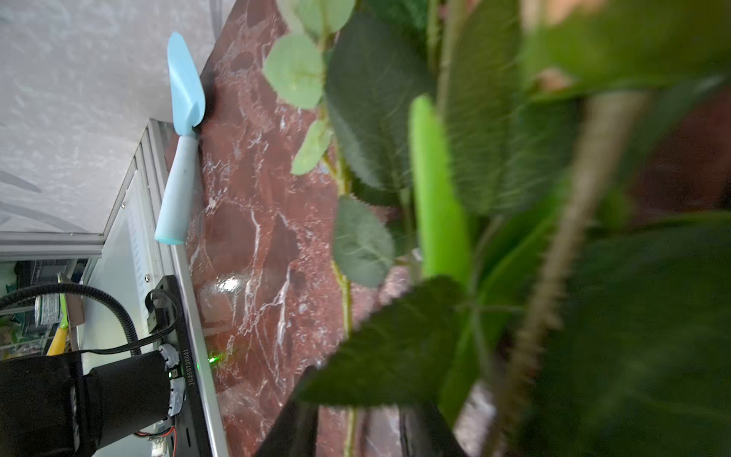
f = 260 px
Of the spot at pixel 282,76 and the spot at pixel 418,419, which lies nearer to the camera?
The spot at pixel 418,419.
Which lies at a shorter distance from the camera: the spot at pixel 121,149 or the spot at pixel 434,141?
The spot at pixel 434,141.
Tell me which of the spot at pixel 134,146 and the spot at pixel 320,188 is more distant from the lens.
The spot at pixel 134,146.
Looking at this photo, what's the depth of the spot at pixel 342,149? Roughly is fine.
102 millimeters.
